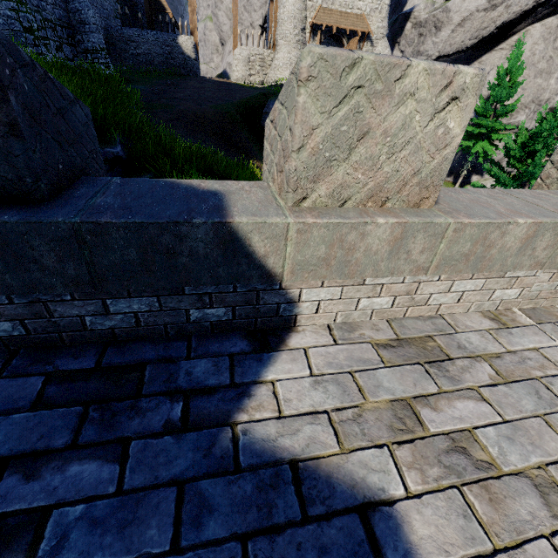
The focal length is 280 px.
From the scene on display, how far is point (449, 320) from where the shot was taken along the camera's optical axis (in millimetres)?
2889

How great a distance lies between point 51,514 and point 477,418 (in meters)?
2.62

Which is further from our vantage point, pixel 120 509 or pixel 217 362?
pixel 217 362

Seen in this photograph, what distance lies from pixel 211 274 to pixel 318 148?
119cm

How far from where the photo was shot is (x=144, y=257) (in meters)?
1.90

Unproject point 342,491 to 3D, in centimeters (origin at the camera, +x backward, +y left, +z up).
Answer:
(-156, -35, -119)

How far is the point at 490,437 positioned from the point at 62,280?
3.07 metres

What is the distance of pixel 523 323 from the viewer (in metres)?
2.95

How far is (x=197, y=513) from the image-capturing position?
1.42 meters

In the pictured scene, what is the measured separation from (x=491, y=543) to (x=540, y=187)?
451 cm

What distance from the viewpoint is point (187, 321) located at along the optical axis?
2309mm

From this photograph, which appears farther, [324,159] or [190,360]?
[190,360]

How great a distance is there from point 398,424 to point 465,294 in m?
1.63

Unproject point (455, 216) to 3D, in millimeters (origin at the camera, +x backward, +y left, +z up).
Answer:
(-2336, -1478, 522)

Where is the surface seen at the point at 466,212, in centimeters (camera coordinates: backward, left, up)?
(-246, -165, 59)

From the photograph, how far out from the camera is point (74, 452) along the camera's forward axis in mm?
1614

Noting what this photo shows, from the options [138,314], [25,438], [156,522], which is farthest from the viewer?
[138,314]

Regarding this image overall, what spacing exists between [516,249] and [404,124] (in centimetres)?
165

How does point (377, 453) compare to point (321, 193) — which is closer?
point (377, 453)

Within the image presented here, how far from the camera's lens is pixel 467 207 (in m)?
2.59

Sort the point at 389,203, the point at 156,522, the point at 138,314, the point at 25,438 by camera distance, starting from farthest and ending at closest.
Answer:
1. the point at 389,203
2. the point at 138,314
3. the point at 25,438
4. the point at 156,522

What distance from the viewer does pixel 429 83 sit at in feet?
6.17

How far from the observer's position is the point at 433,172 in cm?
227
